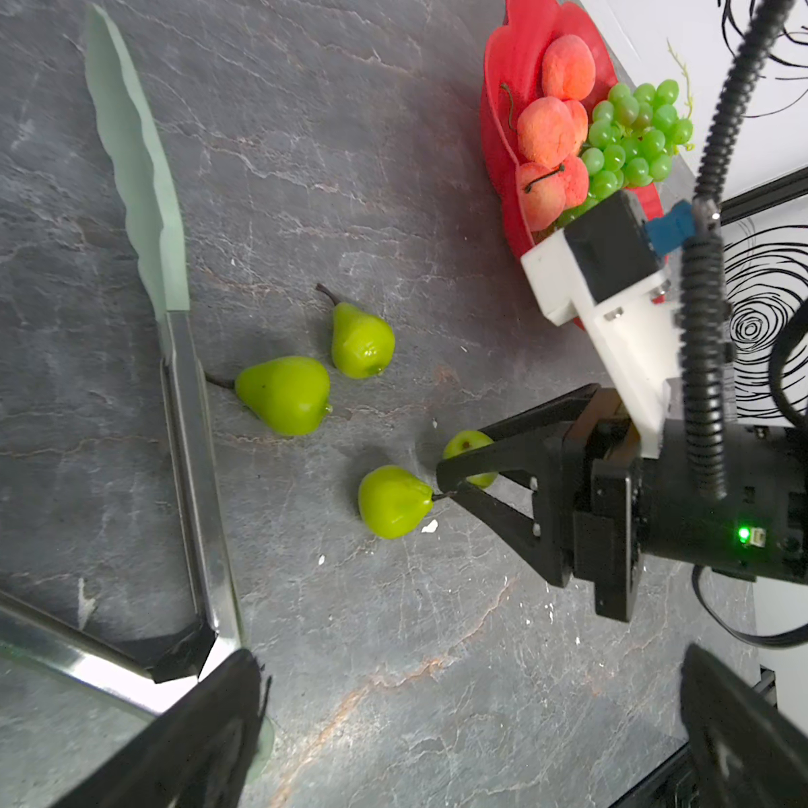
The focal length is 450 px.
### Could you work out how far sideways the hand needs to shift to line up with the red fruit bowl at column 497, row 140?
right by 1.6 centimetres

### Quick one: in the hand's frame, is the red fruit bowl at column 497, row 140 up or down from the tool line, and how far?
(1) down by 10.0 centimetres (2) up by 10.0 centimetres
(2) up by 10.0 centimetres

